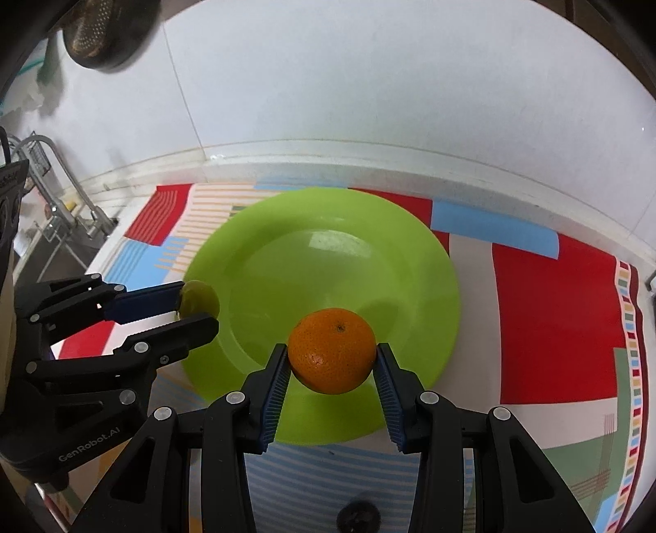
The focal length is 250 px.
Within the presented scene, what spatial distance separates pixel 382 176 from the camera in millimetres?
224

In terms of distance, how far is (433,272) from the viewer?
7.00 inches

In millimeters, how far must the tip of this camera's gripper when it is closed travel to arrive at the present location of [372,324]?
51

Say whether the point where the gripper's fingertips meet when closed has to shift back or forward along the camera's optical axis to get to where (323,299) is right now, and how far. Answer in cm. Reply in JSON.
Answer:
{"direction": "forward", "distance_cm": 5.9}

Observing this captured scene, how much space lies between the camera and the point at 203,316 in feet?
0.398

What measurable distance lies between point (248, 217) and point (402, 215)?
0.141 m

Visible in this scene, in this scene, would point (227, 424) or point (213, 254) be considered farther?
point (213, 254)

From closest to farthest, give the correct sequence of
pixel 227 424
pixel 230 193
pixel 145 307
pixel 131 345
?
pixel 227 424, pixel 131 345, pixel 145 307, pixel 230 193

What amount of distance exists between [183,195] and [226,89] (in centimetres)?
15.2

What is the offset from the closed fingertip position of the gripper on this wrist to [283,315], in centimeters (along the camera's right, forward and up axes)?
(-3.7, 5.4, 1.2)

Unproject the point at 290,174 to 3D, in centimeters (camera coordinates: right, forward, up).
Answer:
(-4.4, 24.8, 11.3)

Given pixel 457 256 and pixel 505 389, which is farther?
pixel 457 256

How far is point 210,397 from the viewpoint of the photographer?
0.449 feet

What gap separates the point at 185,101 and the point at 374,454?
1.225 ft

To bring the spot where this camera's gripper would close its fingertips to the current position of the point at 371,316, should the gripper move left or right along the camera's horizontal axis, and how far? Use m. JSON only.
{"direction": "right", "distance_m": 0.027}

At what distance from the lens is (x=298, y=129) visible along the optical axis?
0.217 meters

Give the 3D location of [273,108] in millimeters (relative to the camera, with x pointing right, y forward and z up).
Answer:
(-57, 200, 169)

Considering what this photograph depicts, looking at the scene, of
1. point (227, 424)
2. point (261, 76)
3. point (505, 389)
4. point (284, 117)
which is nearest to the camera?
point (227, 424)

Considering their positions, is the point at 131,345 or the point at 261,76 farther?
the point at 261,76

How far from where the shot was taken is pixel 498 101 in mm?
134

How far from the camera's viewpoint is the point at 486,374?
0.485ft

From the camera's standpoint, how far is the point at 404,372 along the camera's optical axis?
89 millimetres

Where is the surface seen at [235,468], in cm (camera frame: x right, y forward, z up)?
(-2.3, 4.5, -4.5)

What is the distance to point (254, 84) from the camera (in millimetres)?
177

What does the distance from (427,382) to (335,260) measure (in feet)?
0.384

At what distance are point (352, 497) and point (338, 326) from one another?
11.4cm

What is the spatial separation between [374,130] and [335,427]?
0.776 ft
